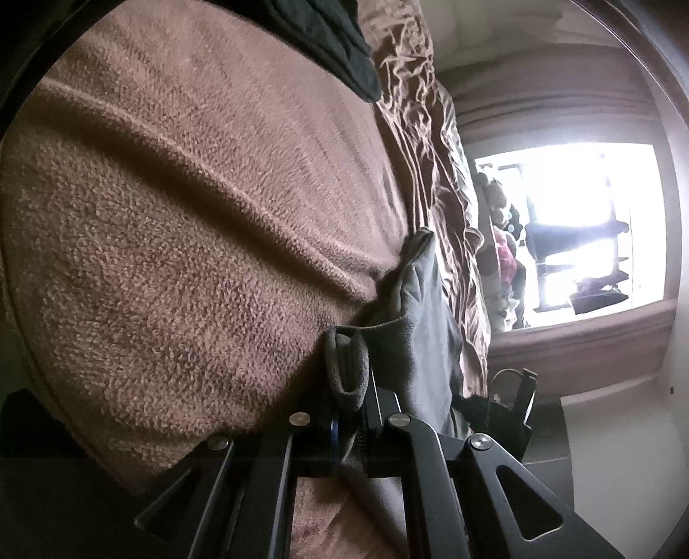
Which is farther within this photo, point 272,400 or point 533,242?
point 533,242

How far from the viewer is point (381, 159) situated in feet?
0.84

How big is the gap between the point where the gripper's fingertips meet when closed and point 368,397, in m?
0.03

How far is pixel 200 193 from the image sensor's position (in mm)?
67

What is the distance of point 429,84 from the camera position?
23.99 inches

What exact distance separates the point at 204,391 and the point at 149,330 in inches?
0.94

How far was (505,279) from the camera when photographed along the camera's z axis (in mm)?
1658

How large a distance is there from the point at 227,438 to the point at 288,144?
0.13m

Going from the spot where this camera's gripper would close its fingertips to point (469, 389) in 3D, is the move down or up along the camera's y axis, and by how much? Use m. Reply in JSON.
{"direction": "down", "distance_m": 0.246}

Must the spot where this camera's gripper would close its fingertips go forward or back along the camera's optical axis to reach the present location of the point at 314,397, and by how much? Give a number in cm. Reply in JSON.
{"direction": "back", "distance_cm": 3.2}

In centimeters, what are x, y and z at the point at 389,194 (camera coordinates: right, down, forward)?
(4.6, -10.9, 26.1)

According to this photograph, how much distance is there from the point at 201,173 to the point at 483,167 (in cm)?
189.1

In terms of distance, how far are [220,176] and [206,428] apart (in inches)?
3.06

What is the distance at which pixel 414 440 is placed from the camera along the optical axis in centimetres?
6.9

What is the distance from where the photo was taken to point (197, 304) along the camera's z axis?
66 millimetres

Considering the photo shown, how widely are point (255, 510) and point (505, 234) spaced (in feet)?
7.38

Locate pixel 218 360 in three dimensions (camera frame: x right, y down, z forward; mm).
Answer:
(-37, 18, 70)

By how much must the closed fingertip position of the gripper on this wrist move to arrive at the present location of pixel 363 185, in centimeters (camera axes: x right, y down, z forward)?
(1.4, -12.6, 7.1)

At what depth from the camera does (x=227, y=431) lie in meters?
0.07

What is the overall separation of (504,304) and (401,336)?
1895 millimetres

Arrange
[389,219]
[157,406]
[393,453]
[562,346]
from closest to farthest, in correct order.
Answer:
[157,406]
[393,453]
[389,219]
[562,346]

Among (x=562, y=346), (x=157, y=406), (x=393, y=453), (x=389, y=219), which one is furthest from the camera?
(x=562, y=346)

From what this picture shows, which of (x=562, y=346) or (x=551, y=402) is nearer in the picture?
(x=562, y=346)

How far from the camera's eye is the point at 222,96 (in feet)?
0.25

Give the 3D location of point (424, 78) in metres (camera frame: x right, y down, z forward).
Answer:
(0.221, -0.627, 0.535)

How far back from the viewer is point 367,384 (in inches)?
4.05

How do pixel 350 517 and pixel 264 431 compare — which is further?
pixel 350 517
